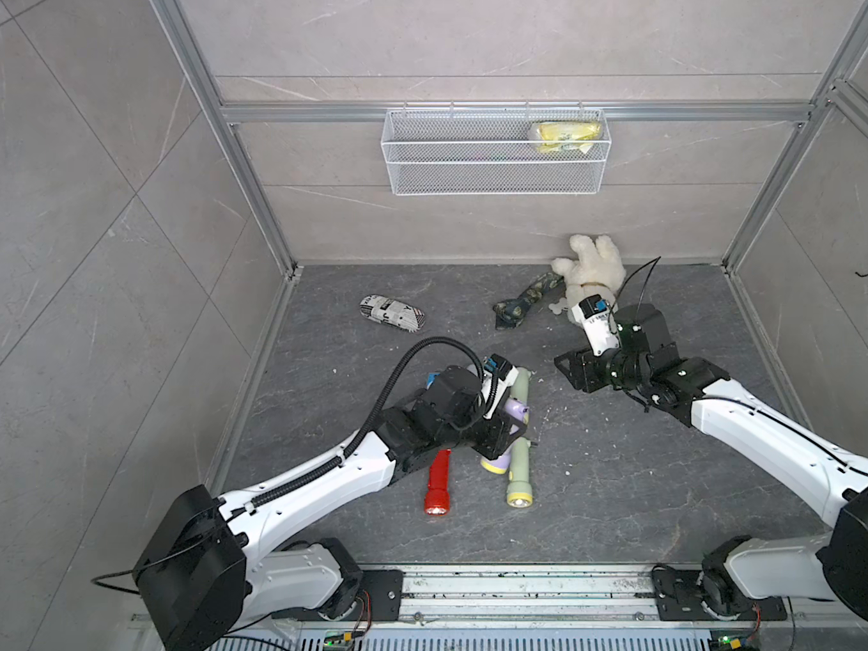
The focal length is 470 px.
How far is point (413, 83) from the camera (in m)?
0.90
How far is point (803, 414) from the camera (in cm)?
101.7
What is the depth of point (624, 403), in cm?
97.9
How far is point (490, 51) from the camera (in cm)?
85.9
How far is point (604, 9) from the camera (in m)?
0.81
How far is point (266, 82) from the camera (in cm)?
90.6
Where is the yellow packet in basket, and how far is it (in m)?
(557, 135), 0.863 m
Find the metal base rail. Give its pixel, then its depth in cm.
(452, 614), 74.4 cm
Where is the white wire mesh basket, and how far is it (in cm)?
(528, 153), 91.3 cm
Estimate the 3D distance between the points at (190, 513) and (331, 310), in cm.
74.5
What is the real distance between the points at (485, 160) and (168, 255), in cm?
59.7
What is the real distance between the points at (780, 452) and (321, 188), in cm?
101.3
